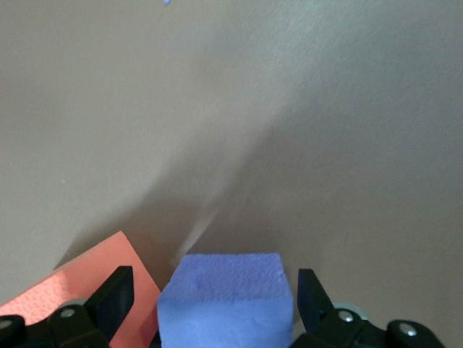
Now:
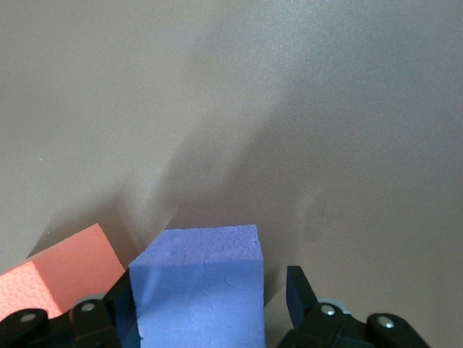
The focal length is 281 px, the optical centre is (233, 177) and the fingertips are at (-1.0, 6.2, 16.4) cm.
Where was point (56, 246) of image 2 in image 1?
[83, 255]
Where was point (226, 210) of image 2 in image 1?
[247, 229]
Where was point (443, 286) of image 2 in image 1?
out of view
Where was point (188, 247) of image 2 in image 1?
[213, 279]
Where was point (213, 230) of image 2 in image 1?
[235, 258]
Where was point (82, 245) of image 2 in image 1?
[108, 253]
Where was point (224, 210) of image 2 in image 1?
[246, 229]
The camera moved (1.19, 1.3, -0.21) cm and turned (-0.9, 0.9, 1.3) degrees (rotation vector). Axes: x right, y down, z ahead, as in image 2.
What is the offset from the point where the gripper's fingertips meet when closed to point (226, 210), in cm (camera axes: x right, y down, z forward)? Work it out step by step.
Match in image 1: (247, 229)
Lens distortion: small
With the camera's turn undone = (247, 229) rotated by (0.9, -0.9, -1.3) degrees = (244, 224)
Parallax in x = 244 − 226 = 18 px
Pixels from centre = 244 − 233 = 11 px
Depth = (focal length × move right − pixels from centre × move ahead) ÷ parallax = (281 × 1.19 − 11 × (-0.21)) ÷ 18 = (334.39 − (-2.31)) ÷ 18 = 336.7 ÷ 18 = 18.7 cm
Right of the camera = (x − centre x) × depth ÷ focal length = (226 − 233) × 18.7 ÷ 281 = -0.5 cm
Down from the camera = (y − centre y) × depth ÷ focal length = (210 − 177) × 18.7 ÷ 281 = 2.2 cm
Offset = (right, down, depth) − fingertips = (-0.5, 2.2, 18.7) − (-1.0, 6.2, 16.4) = (0.5, -4.0, 2.3) cm
Between the fingers? no
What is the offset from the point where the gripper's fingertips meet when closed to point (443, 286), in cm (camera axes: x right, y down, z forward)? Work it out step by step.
Match in image 1: out of view, so can't triangulate
Depth by eye ≈ 18.2 cm
Right of the camera ≈ 13.7 cm
Down from the camera ≈ 7.2 cm
Offset = (right, down, depth) − fingertips = (13.7, 7.2, 18.2) − (-1.0, 6.2, 16.4) = (14.7, 1.0, 1.8) cm
Between the fingers? no
